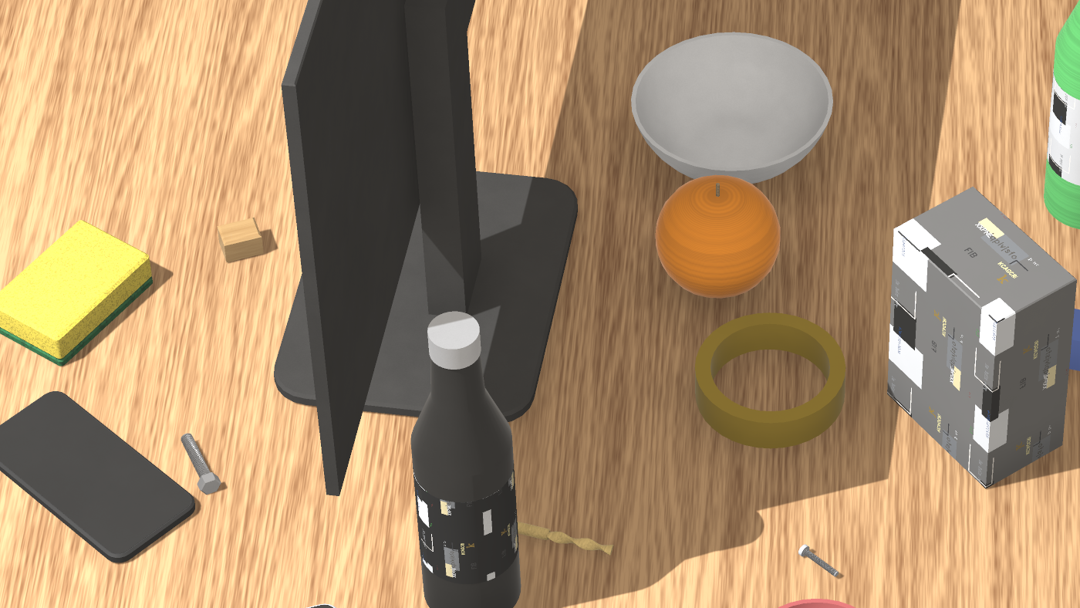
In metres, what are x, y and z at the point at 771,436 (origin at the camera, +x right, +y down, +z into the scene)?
(0.146, 0.083, 2.554)

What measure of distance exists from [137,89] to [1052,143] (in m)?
0.637

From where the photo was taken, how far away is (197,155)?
2765 millimetres

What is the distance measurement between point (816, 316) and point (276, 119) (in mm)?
413

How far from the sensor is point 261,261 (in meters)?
2.693

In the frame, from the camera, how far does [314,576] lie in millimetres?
2502

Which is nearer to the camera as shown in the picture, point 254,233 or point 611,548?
point 611,548

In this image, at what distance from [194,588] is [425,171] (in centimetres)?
29.8

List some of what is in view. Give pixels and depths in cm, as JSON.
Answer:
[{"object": "bottle", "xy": [464, 478], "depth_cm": 237.2}, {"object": "monitor", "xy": [360, 210], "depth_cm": 238.2}]

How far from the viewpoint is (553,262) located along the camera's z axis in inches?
105.06

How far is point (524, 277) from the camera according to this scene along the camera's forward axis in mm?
2660

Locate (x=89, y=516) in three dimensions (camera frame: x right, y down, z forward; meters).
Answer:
(-0.282, 0.133, 2.531)

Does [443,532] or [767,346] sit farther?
[767,346]

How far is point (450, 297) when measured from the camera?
2.625m

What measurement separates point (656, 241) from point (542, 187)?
114 mm

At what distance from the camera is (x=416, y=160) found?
2.547 meters

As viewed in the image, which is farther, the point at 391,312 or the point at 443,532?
the point at 391,312

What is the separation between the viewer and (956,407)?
99.03 inches
